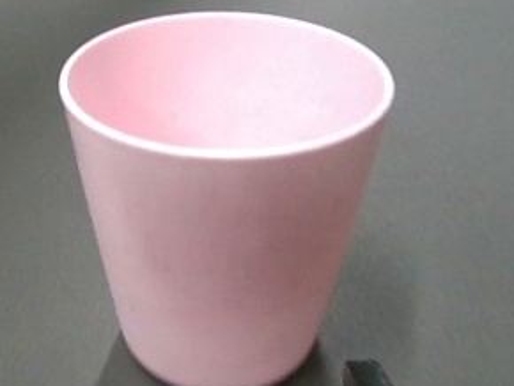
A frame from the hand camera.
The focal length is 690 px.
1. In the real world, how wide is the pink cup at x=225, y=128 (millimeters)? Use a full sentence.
Side to side, the width of the pink cup at x=225, y=128 is about 65 mm.
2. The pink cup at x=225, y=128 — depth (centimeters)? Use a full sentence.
In this image, the depth of the pink cup at x=225, y=128 is roughly 19.5 cm.
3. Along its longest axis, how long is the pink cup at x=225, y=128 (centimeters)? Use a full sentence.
Based on the photo, the length of the pink cup at x=225, y=128 is estimated at 9.6 cm.
